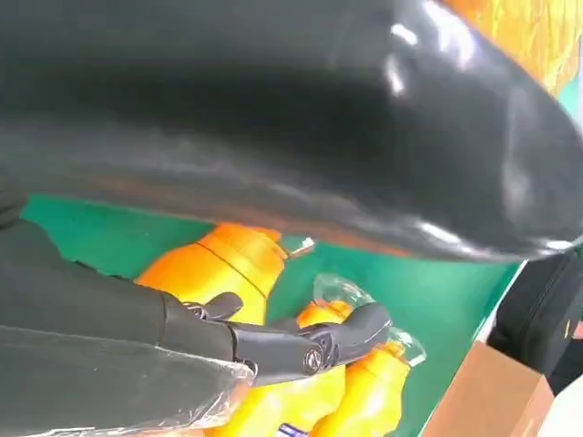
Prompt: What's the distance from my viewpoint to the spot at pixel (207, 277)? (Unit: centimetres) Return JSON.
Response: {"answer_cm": 21.5}

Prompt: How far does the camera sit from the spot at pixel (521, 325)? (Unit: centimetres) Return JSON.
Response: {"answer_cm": 76.0}

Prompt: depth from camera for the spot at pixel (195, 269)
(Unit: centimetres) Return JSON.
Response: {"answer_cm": 21.6}

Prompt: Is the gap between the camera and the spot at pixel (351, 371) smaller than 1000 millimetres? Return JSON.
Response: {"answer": true}

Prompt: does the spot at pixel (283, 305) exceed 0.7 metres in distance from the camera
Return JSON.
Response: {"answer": false}

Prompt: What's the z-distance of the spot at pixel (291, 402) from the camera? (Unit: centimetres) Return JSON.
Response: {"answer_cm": 28.8}

